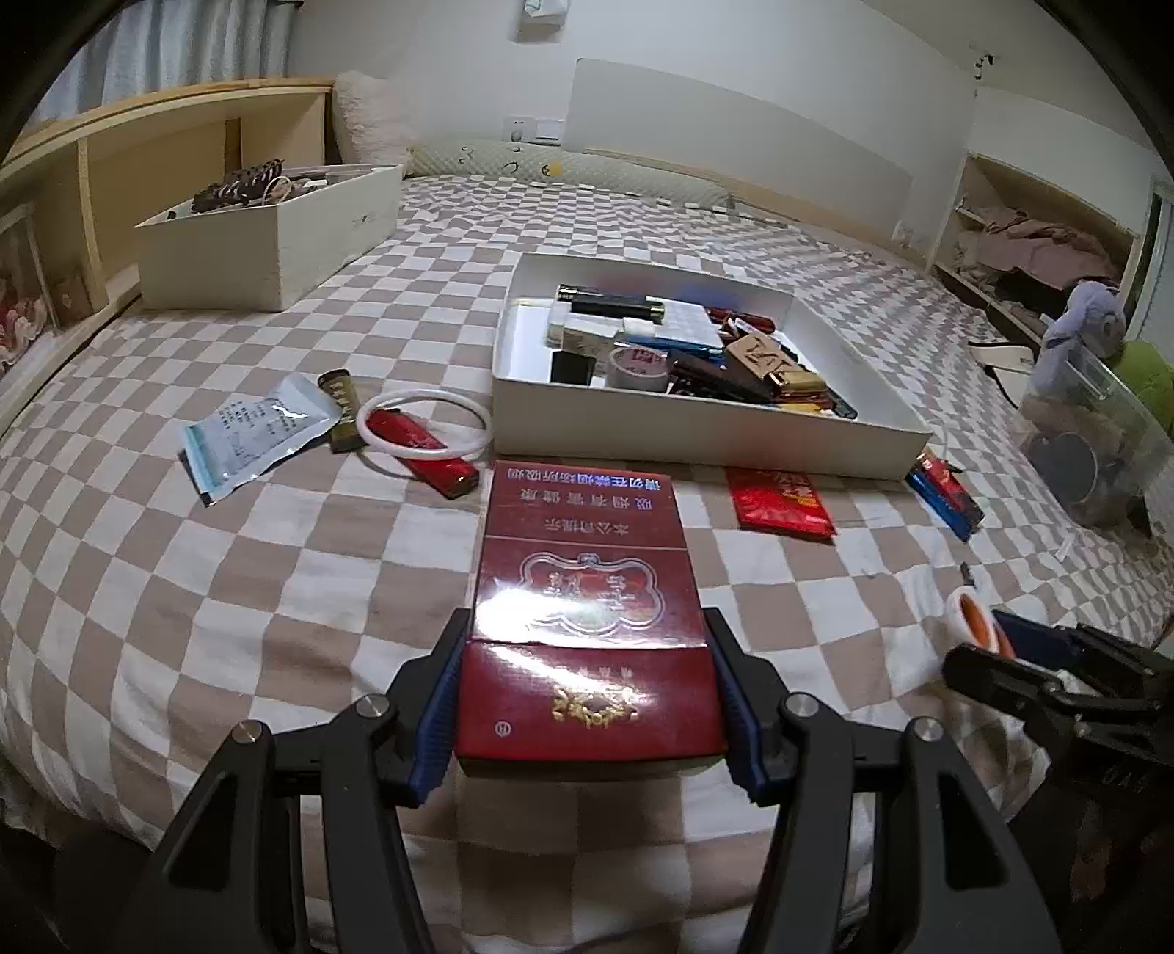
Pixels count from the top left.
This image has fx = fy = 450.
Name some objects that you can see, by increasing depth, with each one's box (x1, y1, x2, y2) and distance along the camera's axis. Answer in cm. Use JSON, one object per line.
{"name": "white blue plastic packet", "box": [183, 373, 342, 503], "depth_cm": 19.1}
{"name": "red lighter", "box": [366, 409, 479, 499], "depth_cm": 21.8}
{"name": "white open box", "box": [492, 253, 931, 480], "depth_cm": 23.3}
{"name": "red candy packet", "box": [726, 468, 835, 542], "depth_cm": 24.7}
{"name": "white ring", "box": [355, 388, 492, 460], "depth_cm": 25.9}
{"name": "white tape roll", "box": [606, 346, 668, 393], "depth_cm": 29.0}

